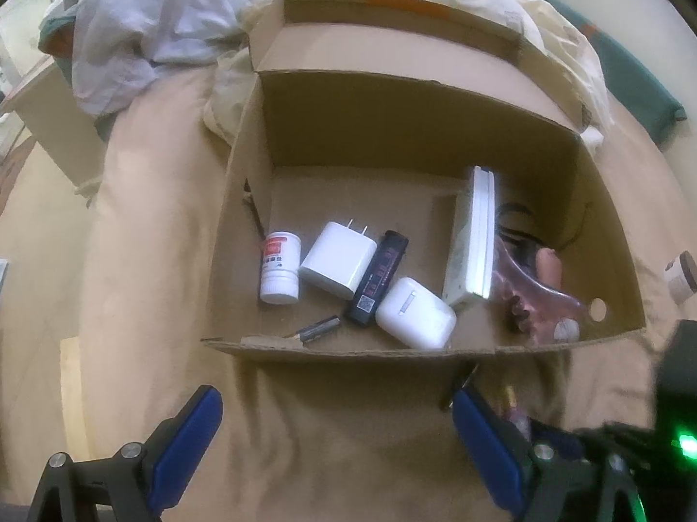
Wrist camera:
width (the white earbud case) (centimetres) = 5
measured depth of the black lighter (centimetres) = 21
